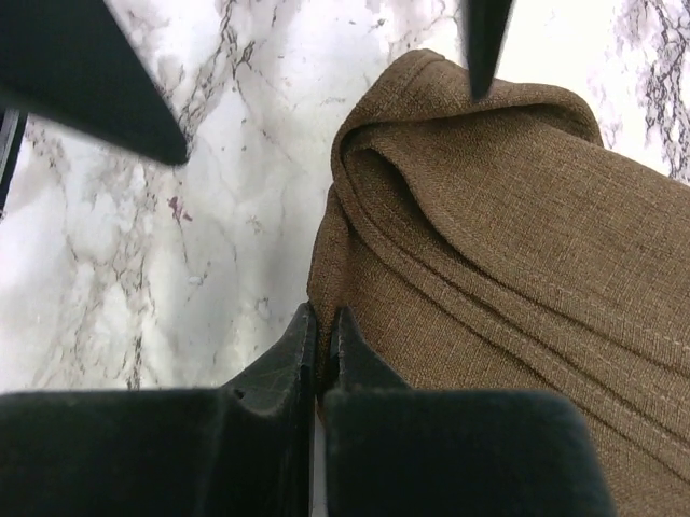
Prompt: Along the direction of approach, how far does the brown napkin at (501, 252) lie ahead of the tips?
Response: 0.022 metres

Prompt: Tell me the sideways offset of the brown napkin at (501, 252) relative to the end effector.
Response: right: 0.063 metres

